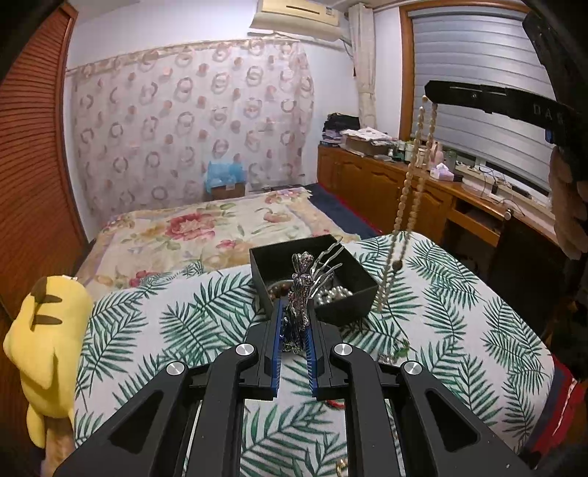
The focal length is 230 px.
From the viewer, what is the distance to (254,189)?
213.1 centimetres

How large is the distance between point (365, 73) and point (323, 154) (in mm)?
991

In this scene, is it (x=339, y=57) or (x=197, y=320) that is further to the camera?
(x=339, y=57)

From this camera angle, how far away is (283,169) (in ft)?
6.98

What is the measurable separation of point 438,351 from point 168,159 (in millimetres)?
2120

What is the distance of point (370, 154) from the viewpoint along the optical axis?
1627mm

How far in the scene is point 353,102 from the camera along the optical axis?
2001 mm

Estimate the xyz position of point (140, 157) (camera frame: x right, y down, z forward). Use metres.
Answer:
(-1.319, -0.797, 1.506)

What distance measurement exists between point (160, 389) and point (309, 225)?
105.7 centimetres

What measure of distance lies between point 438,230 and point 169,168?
214.8 cm

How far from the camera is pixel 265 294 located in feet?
0.82

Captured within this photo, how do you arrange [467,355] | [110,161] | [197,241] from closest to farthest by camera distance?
1. [467,355]
2. [197,241]
3. [110,161]

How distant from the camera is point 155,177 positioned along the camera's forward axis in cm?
165.9

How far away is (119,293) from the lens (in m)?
0.28

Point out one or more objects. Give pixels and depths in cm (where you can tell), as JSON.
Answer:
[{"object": "leaf-print cover", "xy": [191, 323], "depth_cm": 25.9}, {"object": "box", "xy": [357, 291]}, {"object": "silver ornament", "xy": [301, 294]}, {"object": "silver bolts", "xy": [245, 349], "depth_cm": 7.8}, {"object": "bead necklace", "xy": [405, 190]}]

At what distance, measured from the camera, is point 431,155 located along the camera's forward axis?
130.6cm

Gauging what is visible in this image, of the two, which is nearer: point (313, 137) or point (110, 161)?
point (110, 161)

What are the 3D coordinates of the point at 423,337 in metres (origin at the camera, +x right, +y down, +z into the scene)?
(0.171, 0.116, 0.246)
